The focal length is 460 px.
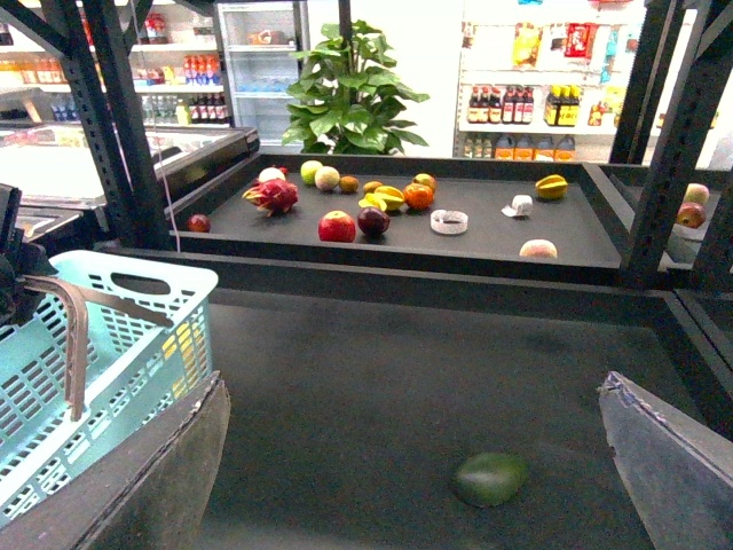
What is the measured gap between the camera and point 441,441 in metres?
0.63

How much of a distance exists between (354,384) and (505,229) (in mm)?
685

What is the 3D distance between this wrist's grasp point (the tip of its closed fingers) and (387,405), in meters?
0.61

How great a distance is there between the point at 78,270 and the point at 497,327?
688 millimetres

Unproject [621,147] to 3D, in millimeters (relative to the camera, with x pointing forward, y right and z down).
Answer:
(1754, 986, -518)

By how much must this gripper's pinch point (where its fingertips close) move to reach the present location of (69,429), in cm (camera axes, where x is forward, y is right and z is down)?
(27.2, -25.3, 10.0)

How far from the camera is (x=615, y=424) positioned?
9.3cm

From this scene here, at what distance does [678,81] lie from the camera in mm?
685

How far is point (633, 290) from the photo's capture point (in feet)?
2.76

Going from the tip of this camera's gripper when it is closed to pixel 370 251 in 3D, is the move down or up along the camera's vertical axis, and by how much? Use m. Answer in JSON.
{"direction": "up", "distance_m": 0.084}

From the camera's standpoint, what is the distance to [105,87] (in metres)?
0.88

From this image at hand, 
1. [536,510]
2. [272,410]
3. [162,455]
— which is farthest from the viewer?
[272,410]

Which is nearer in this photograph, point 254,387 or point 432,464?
point 432,464

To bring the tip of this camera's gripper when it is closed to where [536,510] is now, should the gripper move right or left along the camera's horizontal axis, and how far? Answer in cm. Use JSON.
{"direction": "right", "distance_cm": 19.3}

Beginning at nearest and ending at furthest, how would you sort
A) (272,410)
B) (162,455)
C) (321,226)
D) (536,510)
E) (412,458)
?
(162,455) → (536,510) → (412,458) → (272,410) → (321,226)

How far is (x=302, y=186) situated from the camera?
1.52 metres

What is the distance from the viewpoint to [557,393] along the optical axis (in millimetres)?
702

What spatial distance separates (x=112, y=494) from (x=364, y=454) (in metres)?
0.59

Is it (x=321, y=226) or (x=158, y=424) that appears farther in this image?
(x=321, y=226)

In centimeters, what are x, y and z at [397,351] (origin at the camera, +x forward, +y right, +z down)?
(79.4, 5.4, 12.2)

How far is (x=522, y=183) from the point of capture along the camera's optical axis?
4.942 ft

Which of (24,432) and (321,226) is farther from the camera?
(321,226)

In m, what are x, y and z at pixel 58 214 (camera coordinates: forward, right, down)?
(0.978, -0.667, -0.143)

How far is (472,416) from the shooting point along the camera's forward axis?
0.67m

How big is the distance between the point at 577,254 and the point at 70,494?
3.784ft

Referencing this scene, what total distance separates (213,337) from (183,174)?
0.66m

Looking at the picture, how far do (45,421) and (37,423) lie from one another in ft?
0.04
